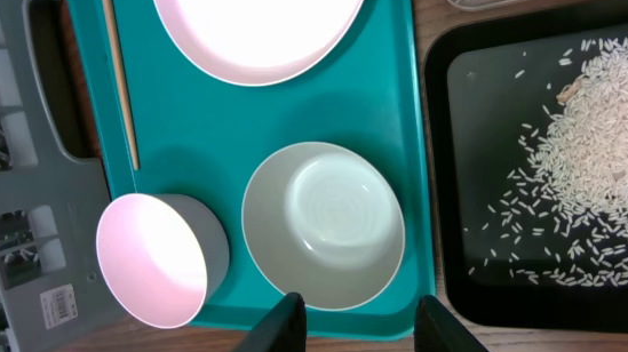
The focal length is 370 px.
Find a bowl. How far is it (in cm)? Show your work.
Position in the image: (161, 238)
Opposite edges: (119, 302), (198, 201)
Span in pixels = sqrt((198 - 119)**2 + (302 - 201)**2) = 128 px
Actual span ~ 11.6 cm
Distance from the camera = focal length * actual span / span in pixels = 370 * 11.6 / 128 = 33.5 cm
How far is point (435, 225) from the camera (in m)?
0.274
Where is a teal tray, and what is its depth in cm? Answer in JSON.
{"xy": [213, 126], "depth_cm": 32.4}
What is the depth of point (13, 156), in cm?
31.3
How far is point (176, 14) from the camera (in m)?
0.296
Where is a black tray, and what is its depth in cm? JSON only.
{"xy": [477, 157], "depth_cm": 25.8}
